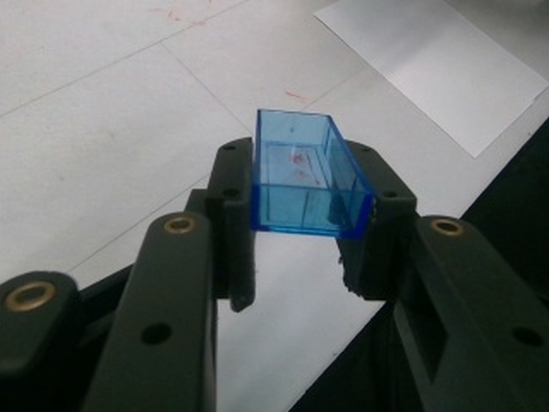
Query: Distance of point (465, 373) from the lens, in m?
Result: 0.058
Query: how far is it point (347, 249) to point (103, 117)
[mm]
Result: 161
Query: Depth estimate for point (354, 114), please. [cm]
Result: 23.2
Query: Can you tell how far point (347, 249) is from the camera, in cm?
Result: 10.2
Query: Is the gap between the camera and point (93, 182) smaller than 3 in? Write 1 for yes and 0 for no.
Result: 0
